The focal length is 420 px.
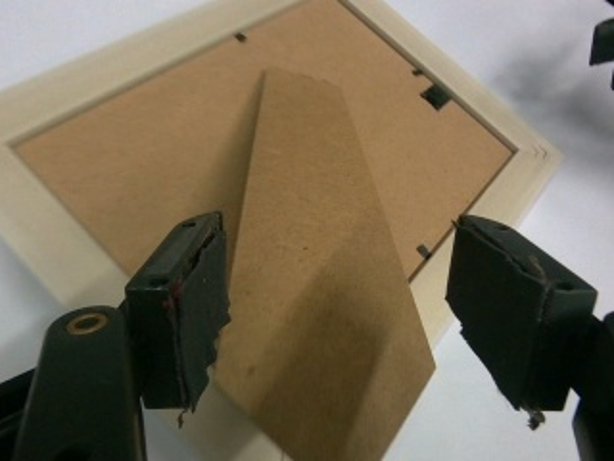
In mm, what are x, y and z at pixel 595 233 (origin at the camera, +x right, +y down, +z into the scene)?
(178, 2, 258)

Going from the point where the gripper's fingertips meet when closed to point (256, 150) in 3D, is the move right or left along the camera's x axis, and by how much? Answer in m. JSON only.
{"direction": "left", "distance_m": 0.028}

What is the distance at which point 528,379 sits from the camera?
0.075m

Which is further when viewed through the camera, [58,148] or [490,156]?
[490,156]

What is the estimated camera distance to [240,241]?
130mm

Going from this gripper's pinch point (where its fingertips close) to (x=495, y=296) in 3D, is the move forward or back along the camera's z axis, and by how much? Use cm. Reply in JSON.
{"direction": "back", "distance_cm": 3.0}

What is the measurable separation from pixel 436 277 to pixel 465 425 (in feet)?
0.216

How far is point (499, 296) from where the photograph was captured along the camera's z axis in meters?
0.082

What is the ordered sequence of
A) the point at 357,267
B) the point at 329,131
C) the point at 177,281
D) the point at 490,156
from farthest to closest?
the point at 490,156 > the point at 329,131 > the point at 357,267 > the point at 177,281

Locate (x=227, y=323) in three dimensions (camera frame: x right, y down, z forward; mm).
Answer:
(-20, 23, 105)

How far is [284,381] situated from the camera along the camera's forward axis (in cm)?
11.0

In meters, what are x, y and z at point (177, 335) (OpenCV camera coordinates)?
(-0.022, 0.018, 0.069)

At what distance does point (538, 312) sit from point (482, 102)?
214 mm

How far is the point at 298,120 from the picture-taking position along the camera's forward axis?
0.606ft

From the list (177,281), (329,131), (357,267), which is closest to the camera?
(177,281)

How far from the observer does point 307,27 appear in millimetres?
242

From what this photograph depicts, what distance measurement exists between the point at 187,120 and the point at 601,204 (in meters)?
0.261

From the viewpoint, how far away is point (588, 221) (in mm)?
260

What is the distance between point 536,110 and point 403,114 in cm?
12.5

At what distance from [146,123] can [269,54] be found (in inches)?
3.14

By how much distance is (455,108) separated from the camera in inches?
9.76

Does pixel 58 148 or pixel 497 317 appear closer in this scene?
pixel 497 317

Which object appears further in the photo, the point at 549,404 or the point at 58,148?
the point at 58,148

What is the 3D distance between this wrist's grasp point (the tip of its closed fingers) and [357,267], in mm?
24

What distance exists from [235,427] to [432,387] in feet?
0.303

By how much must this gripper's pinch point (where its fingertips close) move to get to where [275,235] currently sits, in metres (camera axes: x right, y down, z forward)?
(-0.018, -0.006, 0.021)

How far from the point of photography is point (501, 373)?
0.269ft
